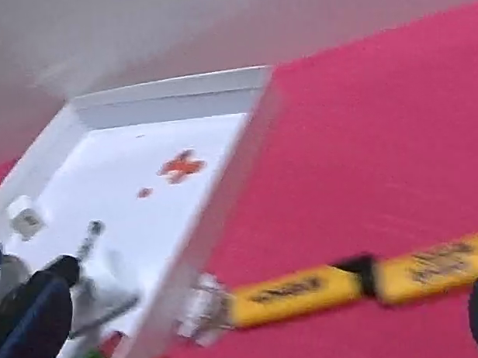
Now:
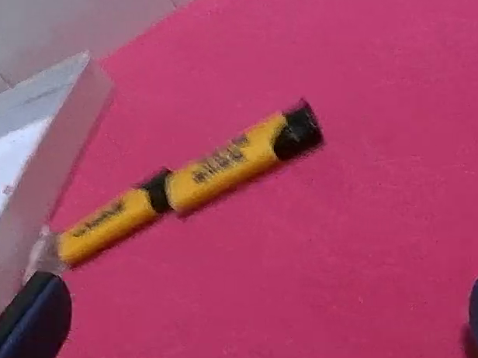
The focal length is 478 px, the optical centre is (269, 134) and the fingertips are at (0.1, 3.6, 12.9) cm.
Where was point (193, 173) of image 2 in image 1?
[410, 270]
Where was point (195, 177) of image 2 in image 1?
[412, 275]
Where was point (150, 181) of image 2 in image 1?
[354, 262]
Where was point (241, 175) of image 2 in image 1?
[460, 283]
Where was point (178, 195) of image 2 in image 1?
[392, 290]
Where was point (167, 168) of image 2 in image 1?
[376, 254]
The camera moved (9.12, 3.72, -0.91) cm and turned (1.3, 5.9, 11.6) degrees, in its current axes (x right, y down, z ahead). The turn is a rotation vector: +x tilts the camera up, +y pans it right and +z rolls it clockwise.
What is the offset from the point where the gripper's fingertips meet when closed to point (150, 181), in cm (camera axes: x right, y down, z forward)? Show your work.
In image 1: (354, 262)
Lens distortion: small
With the camera's turn undone = (354, 262) rotated by (-1.3, -5.9, -11.6) degrees = (329, 257)
Parallax in x = 329 − 150 = 179 px
Pixels from centre = 329 − 269 = 60 px
Depth = (focal length × move right − pixels from centre × move ahead) ÷ parallax = (478 × 9.12 − 60 × (-0.91)) ÷ 179 = (4359.36 − (-54.6)) ÷ 179 = 4413.96 ÷ 179 = 24.7 cm
Right of the camera ≈ -6.3 cm
Down from the camera ≈ 2.5 cm
Offset = (right, down, depth) − fingertips = (-6.3, 2.5, 24.7) − (0.1, 3.6, 12.9) = (-6.4, -1.1, 11.8) cm
Is that point where the fingertips would close? no
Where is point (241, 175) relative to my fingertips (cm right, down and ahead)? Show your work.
In image 1: (460, 283)
Lens distortion: too large to triangulate
Estimated depth ≈ 21.4 cm
Right of the camera = (x − centre x) × depth ÷ focal length = (241 − 269) × 21.4 ÷ 478 = -1.3 cm
Down from the camera = (y − centre y) × depth ÷ focal length = (175 − 134) × 21.4 ÷ 478 = 1.8 cm
Offset = (right, down, depth) − fingertips = (-1.3, 1.8, 21.4) − (0.1, 3.6, 12.9) = (-1.4, -1.8, 8.5) cm
Is that point where the fingertips would close? no
